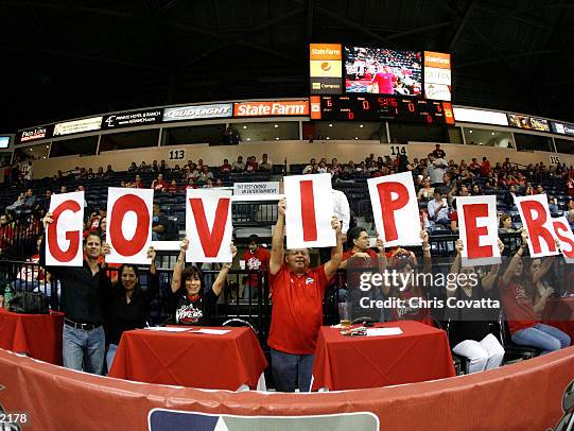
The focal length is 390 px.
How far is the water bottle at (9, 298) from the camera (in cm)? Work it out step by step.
Edges: (10, 285), (7, 309)
Real size ≈ 27.6 cm
Size in pixels = √((10 - 7)² + (309 - 285)²) = 24 px
Distance from the camera = focal length × real size / size in pixels = 390 × 27.6 / 24 = 448.5 cm
